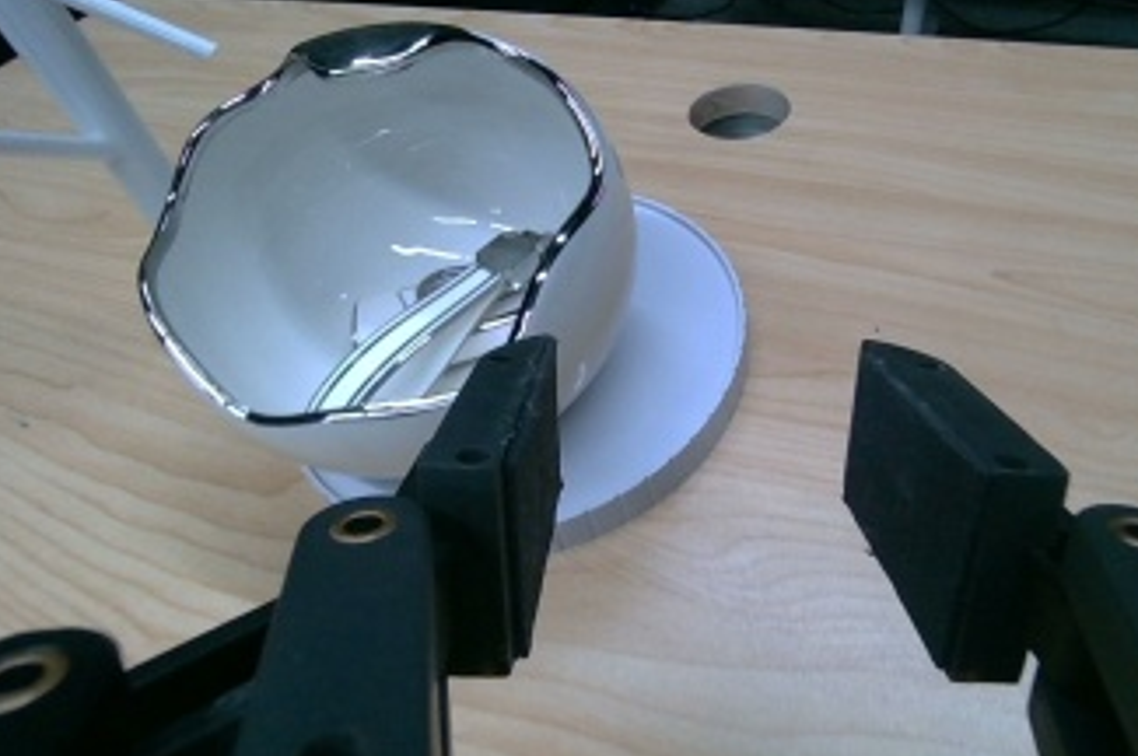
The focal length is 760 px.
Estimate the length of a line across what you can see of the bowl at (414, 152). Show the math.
Real span ≈ 12.7 cm
Opposite edges: (158, 337), (613, 153)
Span in pixels = √((613 - 158)² + (337 - 153)²) = 491 px
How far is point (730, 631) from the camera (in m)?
0.21
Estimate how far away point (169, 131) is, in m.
0.45
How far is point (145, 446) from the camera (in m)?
0.29
